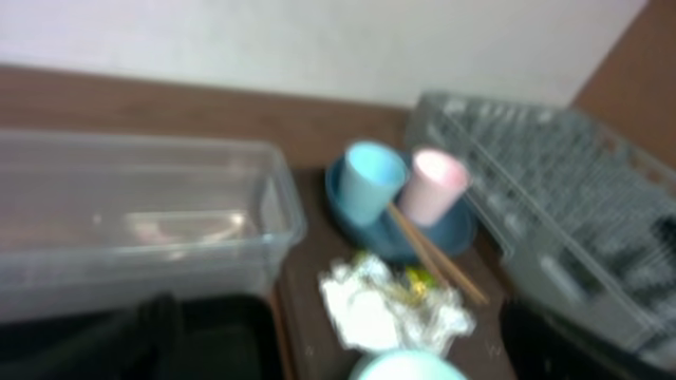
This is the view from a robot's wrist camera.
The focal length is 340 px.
Best lateral move for the gripper to clear the light blue cup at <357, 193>: left.
In order to be centred horizontally, the blue plate at <451, 233> would have to be shifted to the left.
